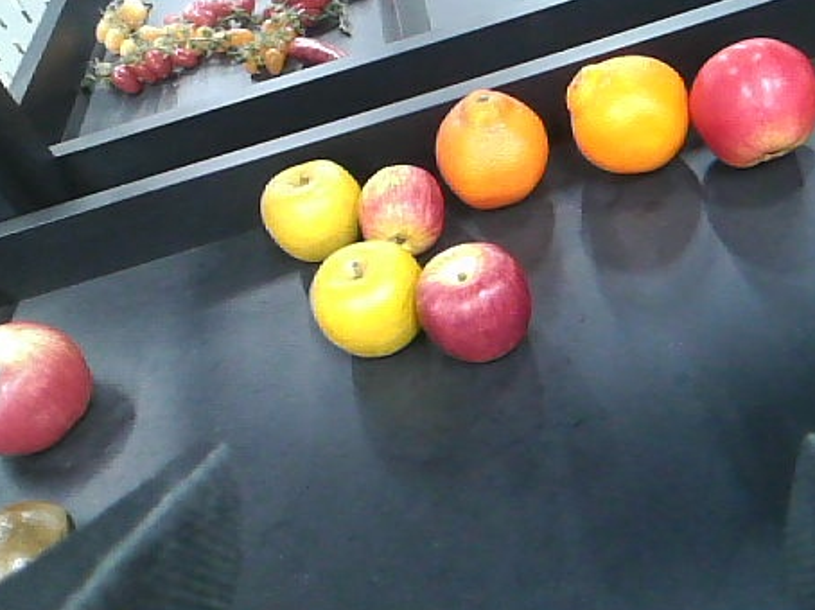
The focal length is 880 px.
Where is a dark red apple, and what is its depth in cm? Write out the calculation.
Location: (756, 94)
Endpoints: (729, 46), (782, 153)
Size in pixels = sqrt((782 - 729)^2 + (153 - 46)^2) = 119 px
True size ≈ 8.9 cm
Depth = focal length * true size / size in pixels = 880 * 8.9 / 119 = 65.8 cm
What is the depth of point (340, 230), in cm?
69.6
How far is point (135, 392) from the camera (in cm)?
67.4
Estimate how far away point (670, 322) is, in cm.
60.1
